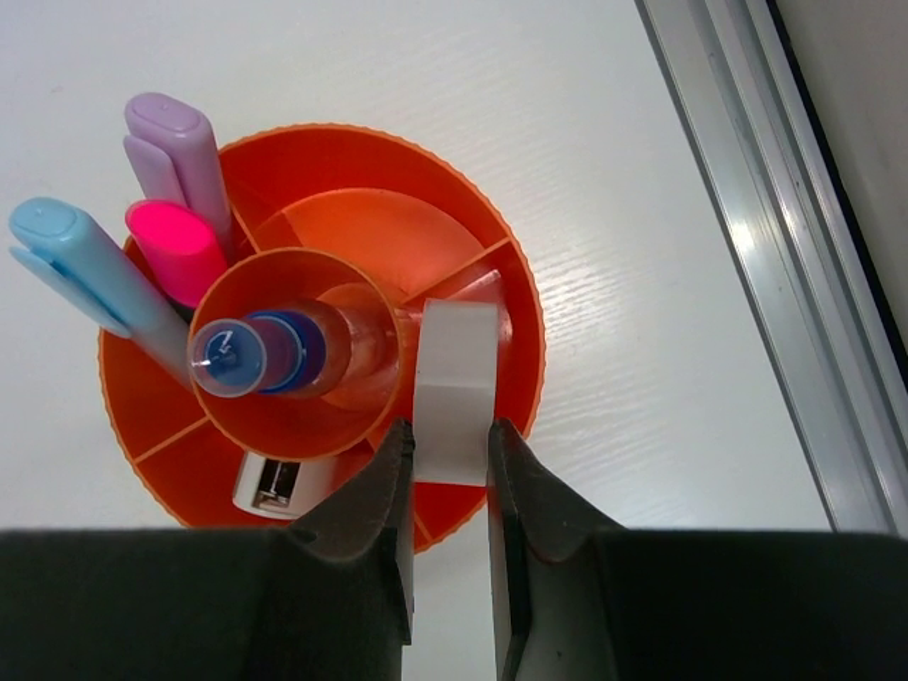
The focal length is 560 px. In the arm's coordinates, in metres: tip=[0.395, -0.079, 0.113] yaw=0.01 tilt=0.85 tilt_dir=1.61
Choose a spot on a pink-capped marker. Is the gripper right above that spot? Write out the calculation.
Pink-capped marker: at (178, 241)
Where the gripper would land: (453, 432)
Error right in the picture ~ -0.076 m
Error up in the picture ~ 0.053 m
Picture right, in the arm's axes = (cos(yaw), sin(yaw)) = (cos(0.01), sin(0.01)) = (1.000, 0.010)
Picture up, in the arm's axes = (-sin(yaw), cos(yaw)) = (-0.010, 1.000)
Move = error right * picture right + error up * picture up = -0.076 * (1.000, 0.010) + 0.053 * (-0.010, 1.000) = (-0.077, 0.052) m
Goal = tip + move = (0.395, -0.079) + (-0.077, 0.052) = (0.318, -0.027) m
Distance to move = sqrt((-0.077)**2 + 0.052**2) = 0.093 m
Lined up (within 0.02 m)? 0.093 >= 0.02, so no
